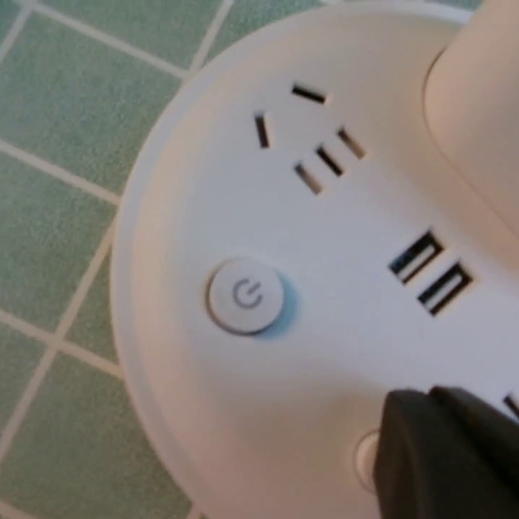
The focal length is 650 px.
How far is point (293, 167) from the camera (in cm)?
13.7
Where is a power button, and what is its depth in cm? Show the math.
Pixel: (246, 296)
Edges: (207, 296), (284, 296)
Size in pixels = 284 - 207 = 77 px
Real size: about 1.5 cm
Distance from the camera = focal length * real size / size in pixels = 650 * 1.5 / 77 = 12.7 cm
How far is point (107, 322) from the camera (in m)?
0.158
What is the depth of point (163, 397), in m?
0.128
